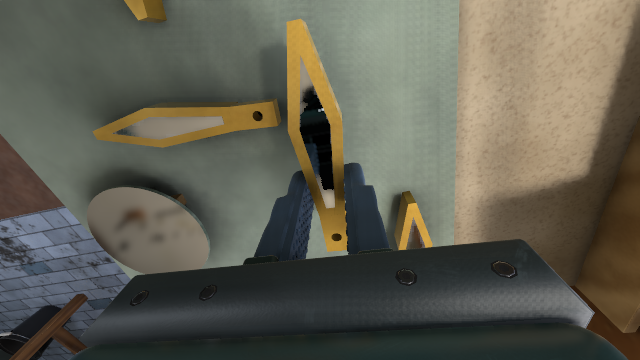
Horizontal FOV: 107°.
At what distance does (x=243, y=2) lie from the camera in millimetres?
144

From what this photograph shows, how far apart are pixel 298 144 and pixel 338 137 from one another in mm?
21

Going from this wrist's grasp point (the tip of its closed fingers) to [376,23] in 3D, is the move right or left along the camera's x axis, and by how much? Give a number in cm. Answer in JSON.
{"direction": "right", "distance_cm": 2.9}

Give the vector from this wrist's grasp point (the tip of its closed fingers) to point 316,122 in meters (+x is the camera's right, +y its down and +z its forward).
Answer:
(-0.007, -0.029, -0.033)

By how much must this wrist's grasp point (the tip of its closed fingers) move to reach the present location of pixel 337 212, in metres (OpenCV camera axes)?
(0.005, 0.020, -0.006)

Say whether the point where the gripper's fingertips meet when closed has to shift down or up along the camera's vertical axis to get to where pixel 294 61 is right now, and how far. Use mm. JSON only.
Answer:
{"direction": "up", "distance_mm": 53}

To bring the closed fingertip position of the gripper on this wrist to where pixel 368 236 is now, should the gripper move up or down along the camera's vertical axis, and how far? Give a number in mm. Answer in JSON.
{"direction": "down", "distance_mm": 20}

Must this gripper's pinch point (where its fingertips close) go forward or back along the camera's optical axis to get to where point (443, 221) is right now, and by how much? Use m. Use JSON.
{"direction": "forward", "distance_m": 0.062}

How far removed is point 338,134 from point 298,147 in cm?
2.2

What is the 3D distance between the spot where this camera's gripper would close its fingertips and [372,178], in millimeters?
58

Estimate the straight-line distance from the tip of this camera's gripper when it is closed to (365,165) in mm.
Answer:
51

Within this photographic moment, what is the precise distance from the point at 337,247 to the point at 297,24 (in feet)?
0.417

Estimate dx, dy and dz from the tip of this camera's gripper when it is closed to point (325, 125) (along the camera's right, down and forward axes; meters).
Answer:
(-0.003, -0.028, -0.033)

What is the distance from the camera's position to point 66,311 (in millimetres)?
1654

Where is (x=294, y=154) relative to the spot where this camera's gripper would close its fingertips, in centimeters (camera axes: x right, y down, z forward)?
(-2.6, -2.0, 3.7)

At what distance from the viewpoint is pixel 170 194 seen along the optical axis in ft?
0.702

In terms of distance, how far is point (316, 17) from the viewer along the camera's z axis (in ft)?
0.478

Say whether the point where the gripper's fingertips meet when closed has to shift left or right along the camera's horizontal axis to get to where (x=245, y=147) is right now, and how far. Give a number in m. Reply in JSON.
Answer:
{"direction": "left", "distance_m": 0.064}

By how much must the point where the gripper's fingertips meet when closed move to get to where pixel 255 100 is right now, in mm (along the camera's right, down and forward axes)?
(-52, -57, 19)

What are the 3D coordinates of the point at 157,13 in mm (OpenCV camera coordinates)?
(-96, -98, 142)
